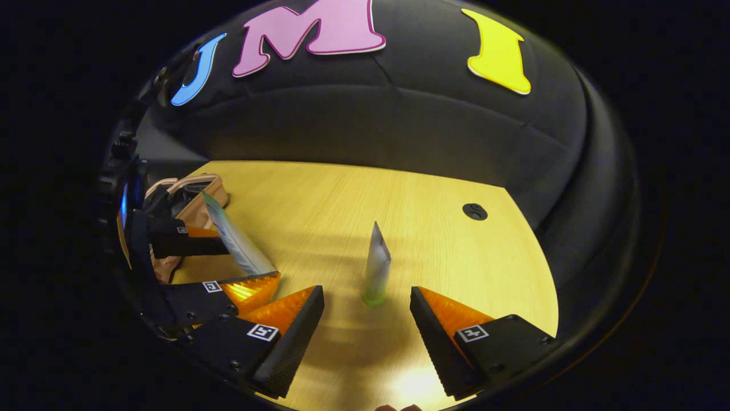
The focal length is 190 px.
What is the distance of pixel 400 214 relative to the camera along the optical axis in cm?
32.6

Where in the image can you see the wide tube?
(234, 238)

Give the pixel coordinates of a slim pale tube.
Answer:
(377,265)

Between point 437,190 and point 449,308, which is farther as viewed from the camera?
point 437,190

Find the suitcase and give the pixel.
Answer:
(191, 190)

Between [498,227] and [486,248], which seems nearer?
[486,248]

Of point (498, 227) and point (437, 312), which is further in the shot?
point (498, 227)

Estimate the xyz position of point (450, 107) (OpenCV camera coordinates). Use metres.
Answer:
(0.169, -0.236, 0.285)

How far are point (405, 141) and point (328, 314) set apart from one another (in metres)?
0.394

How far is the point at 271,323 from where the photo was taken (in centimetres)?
7.6

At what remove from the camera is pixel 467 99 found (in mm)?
257

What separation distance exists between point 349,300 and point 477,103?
44.9 cm

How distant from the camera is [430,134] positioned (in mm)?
347

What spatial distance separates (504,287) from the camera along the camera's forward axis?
0.619 feet

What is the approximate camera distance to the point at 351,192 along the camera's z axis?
0.379m

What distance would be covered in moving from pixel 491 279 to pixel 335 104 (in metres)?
0.462

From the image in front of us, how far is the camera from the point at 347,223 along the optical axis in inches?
12.11

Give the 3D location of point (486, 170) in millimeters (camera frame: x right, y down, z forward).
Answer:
(304, -116, 382)

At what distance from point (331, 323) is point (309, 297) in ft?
0.275

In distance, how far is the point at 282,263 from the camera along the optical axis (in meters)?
0.236
